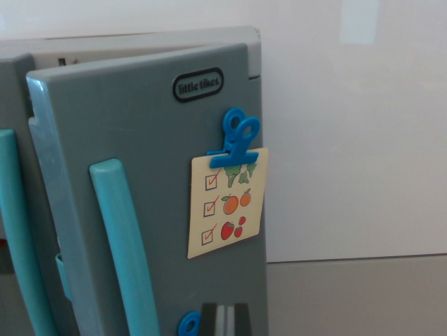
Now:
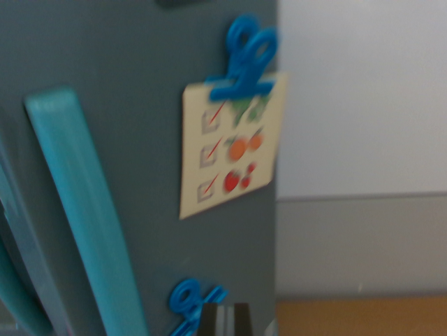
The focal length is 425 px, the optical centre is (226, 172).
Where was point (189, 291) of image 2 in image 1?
[194, 322]
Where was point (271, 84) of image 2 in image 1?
[256, 155]
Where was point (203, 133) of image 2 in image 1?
[205, 191]
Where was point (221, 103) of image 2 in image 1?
[219, 169]
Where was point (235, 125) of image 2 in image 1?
[229, 186]
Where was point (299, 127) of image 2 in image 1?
[287, 195]
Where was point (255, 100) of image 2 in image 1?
[244, 168]
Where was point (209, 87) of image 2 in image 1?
[210, 157]
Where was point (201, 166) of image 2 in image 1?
[204, 217]
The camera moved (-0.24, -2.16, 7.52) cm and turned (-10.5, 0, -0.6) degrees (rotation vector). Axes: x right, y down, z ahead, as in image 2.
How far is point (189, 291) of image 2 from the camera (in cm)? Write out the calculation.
Same point in image 1: (194, 322)
Lens distortion: small
With the camera's turn undone = (194, 322) rotated by (10.5, 0, 0.6) degrees = (194, 239)
Shift in y = 239 − 291 = -52 px
Pixels from centre = 239 − 172 = 67 px
Depth = (focal length × move down − pixels from centre × move ahead) ÷ shift = (425 × (-2.16) − 67 × 7.52) ÷ (-52) = (-918 − 503.84) ÷ (-52) = -1421.84 ÷ (-52) = 27.3 cm
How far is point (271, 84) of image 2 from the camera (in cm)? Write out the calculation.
Same point in image 1: (256, 155)
Lens distortion: small
With the camera's turn undone = (256, 155) rotated by (10.5, 0, 0.6) degrees = (257, 76)
Shift in x = 257 − 271 = -14 px
Pixels from centre = 257 − 226 = 31 px
Depth = (focal length × move right − pixels from centre × move ahead) ÷ shift = (425 × (-0.24) − 31 × 7.52) ÷ (-14) = (-102 − 233.12) ÷ (-14) = -335.12 ÷ (-14) = 23.9 cm
